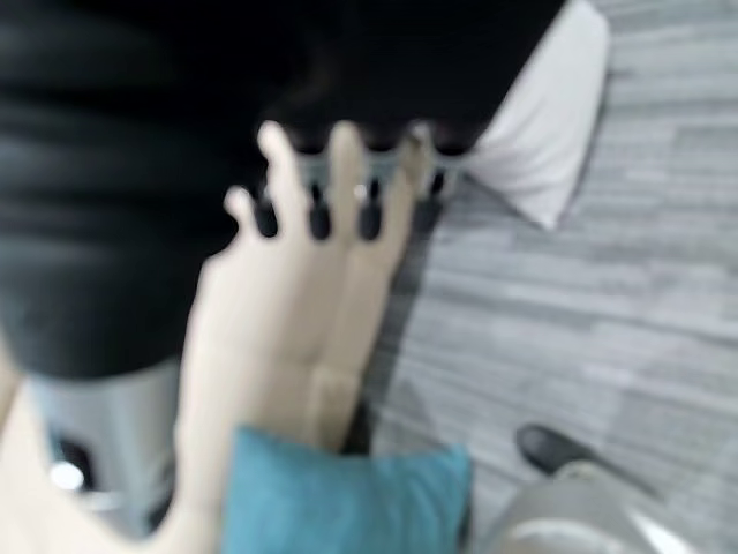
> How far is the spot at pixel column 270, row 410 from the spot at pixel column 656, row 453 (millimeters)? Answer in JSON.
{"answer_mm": 533}
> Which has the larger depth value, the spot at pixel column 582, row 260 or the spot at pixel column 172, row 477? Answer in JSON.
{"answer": "spot at pixel column 582, row 260"}
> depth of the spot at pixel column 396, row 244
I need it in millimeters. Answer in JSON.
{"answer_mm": 714}
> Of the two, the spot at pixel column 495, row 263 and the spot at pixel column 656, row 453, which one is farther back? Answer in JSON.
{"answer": "spot at pixel column 495, row 263"}
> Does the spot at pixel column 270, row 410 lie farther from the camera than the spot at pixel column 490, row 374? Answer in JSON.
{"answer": false}
